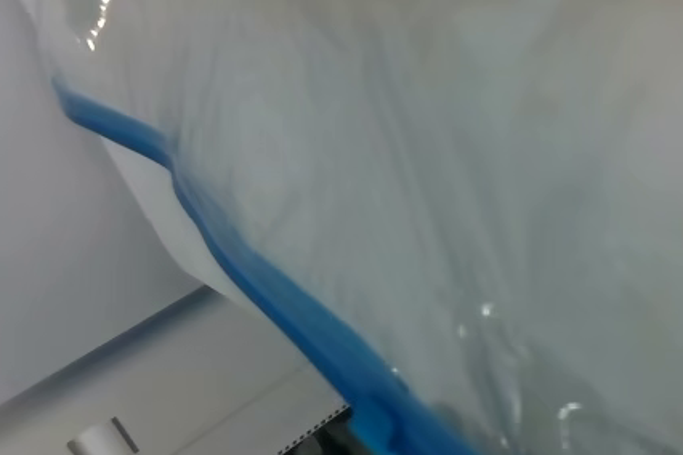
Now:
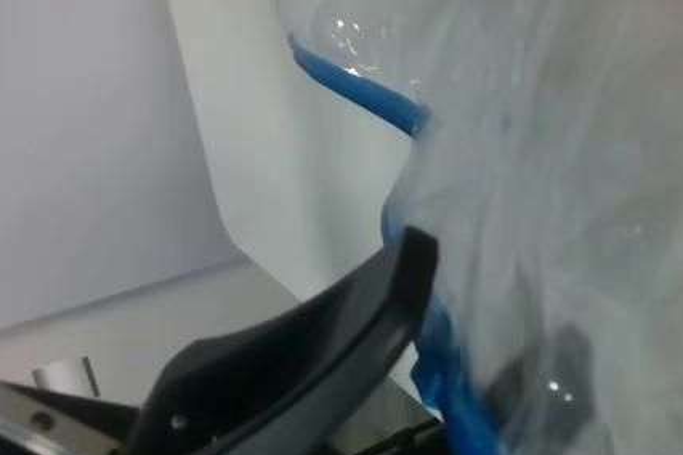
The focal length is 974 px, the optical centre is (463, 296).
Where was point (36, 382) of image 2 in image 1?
[75, 454]
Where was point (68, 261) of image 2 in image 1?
[35, 331]
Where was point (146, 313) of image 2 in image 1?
[159, 361]
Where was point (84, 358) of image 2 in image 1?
[112, 419]
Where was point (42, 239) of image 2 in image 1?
[3, 316]
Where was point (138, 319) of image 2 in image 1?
[153, 369]
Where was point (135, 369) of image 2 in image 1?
[164, 418]
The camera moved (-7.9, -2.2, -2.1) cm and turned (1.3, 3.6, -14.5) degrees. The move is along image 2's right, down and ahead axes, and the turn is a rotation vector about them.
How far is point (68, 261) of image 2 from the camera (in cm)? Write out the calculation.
In image 1: (35, 331)
Lens distortion: small
Corrected for the turn = (35, 331) rotated by (-1.3, -3.6, 14.5) degrees = (-37, 235)
Shift in x = -37 - 68 = -105 px
Pixels from centre = -37 - 463 = -500 px
Depth = (focal length × move right - pixels from centre × move ahead) / shift = (974 × (-7.9) - (-500) × (-2.1)) / (-105) = (-7694.6 - 1050) / (-105) = -8744.6 / (-105) = 83.3 cm
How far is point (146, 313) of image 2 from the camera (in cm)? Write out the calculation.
In image 1: (159, 361)
Lens distortion: small
Corrected for the turn = (159, 361) rotated by (-1.3, -3.6, 14.5) degrees = (81, 297)
Shift in x = 81 - 146 = -65 px
Pixels from centre = 81 - 463 = -382 px
Depth = (focal length × move right - pixels from centre × move ahead) / shift = (974 × (-7.9) - (-382) × (-2.1)) / (-65) = (-7694.6 - 802.2) / (-65) = -8496.8 / (-65) = 130.7 cm
